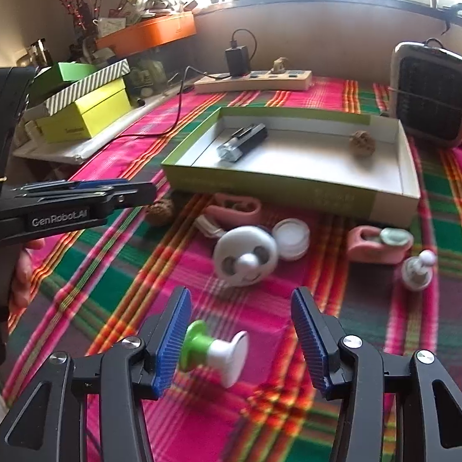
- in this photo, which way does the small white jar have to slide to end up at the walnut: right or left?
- Right.
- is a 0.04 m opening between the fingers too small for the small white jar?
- No.
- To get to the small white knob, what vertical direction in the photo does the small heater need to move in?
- Down.
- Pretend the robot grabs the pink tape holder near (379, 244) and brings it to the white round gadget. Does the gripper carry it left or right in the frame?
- Left.
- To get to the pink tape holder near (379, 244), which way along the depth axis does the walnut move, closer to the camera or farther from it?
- Closer.
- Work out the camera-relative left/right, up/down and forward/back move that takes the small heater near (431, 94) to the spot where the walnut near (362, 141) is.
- Left by 0.106 m, then down by 0.073 m, then forward by 0.024 m.
